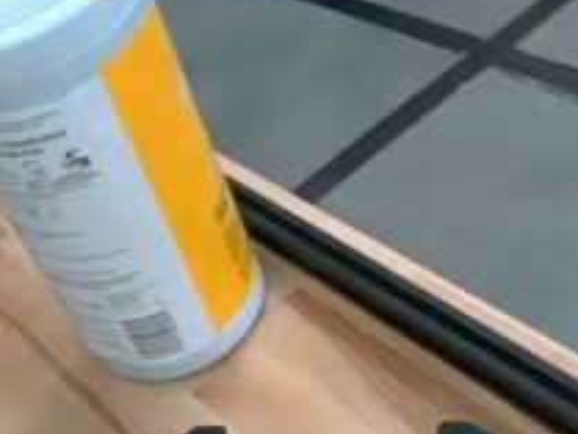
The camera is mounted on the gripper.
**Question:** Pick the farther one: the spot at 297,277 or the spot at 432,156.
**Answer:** The spot at 432,156

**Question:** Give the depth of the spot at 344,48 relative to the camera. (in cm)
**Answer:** 225 centimeters

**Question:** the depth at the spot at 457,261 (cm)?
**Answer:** 165 centimeters

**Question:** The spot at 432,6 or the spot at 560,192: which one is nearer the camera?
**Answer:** The spot at 560,192

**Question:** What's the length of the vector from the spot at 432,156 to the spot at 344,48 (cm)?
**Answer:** 50 centimeters

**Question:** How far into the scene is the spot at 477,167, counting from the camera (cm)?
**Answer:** 182 centimeters

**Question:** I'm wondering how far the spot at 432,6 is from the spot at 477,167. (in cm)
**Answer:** 62 centimeters

